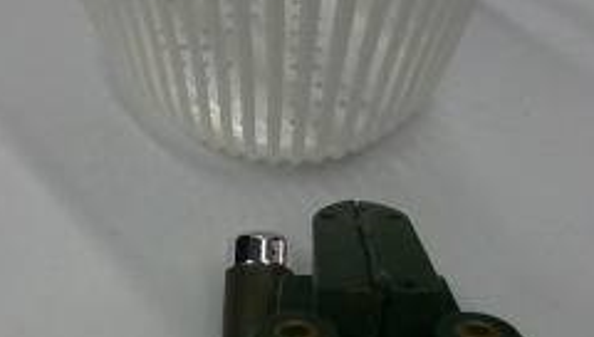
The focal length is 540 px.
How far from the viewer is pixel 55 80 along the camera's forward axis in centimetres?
19.6

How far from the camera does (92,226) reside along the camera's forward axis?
166mm

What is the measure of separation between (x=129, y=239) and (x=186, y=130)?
0.039 metres

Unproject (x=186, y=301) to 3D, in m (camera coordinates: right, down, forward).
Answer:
(-0.032, 0.039, 0.155)

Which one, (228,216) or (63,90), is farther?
(63,90)

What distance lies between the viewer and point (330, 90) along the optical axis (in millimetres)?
138

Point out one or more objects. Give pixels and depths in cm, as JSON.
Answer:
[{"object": "basket", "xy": [283, 30], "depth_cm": 11.8}]

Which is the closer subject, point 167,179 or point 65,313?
point 65,313

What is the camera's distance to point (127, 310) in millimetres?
152

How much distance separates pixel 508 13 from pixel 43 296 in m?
0.198

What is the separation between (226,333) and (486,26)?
0.162 metres

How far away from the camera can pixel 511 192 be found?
0.176 m

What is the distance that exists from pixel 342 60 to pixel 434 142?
2.81 inches

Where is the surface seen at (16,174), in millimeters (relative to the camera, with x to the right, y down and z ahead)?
(-90, 2, 175)

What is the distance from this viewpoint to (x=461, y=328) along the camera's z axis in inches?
2.79

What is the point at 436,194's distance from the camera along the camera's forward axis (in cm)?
17.5

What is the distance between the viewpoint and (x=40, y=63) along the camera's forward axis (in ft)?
0.654

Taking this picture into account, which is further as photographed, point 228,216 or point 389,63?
point 228,216
